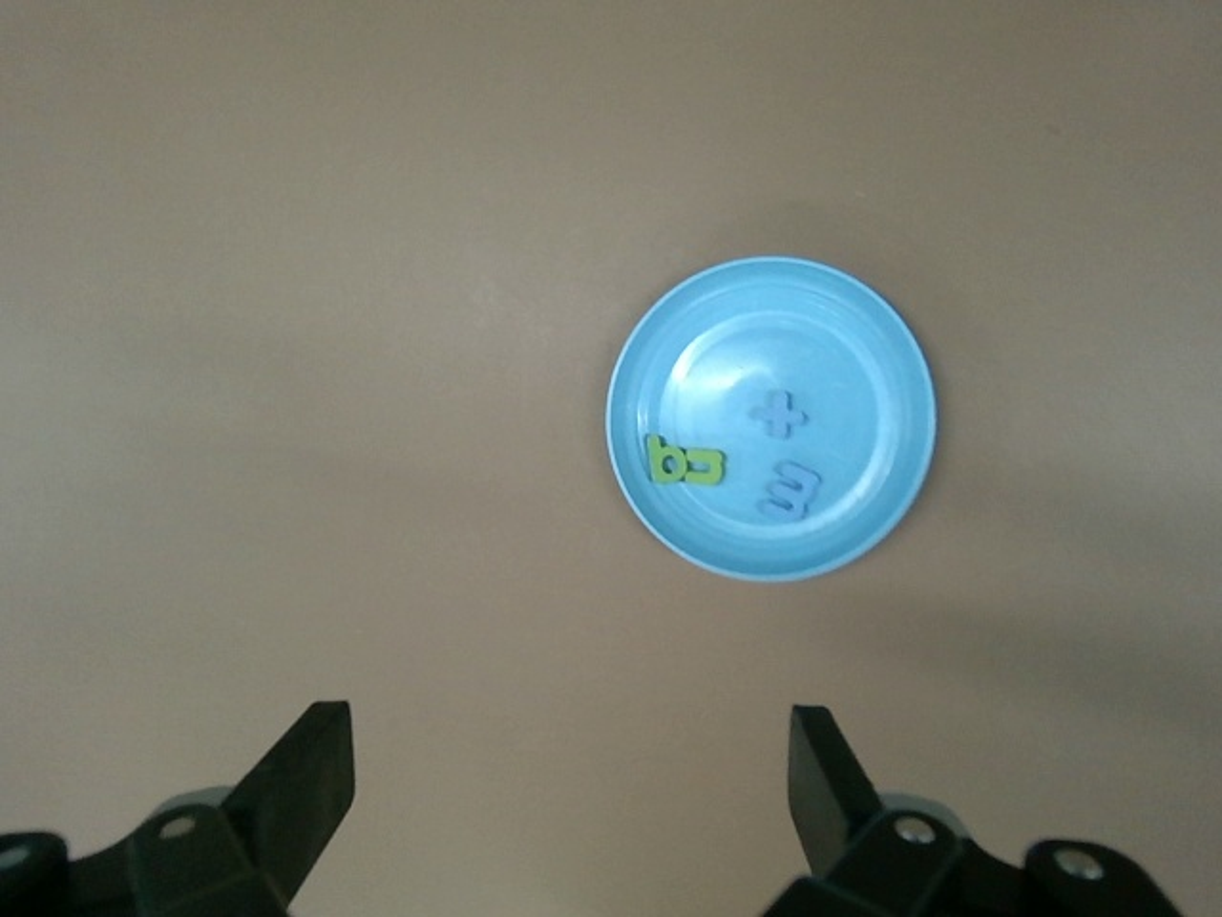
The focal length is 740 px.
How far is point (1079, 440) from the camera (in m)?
0.435
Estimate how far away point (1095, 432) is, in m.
0.433
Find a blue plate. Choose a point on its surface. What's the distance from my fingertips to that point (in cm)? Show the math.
Where the fingertips would meet: pixel (570, 746), depth: about 16.4 cm
Blue plate: pixel (774, 415), depth: about 46.9 cm
Forward = object depth - fingertip depth = 46.9 - 16.4 = 30.5 cm
Right of the fingertips: about 11.0 cm
Down from the fingertips: about -9.5 cm
Total distance = sqrt(forward^2 + right^2 + down^2) = sqrt(30.5^2 + 11.0^2 + (-9.5)^2) = 33.8 cm
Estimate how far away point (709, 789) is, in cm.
50.8
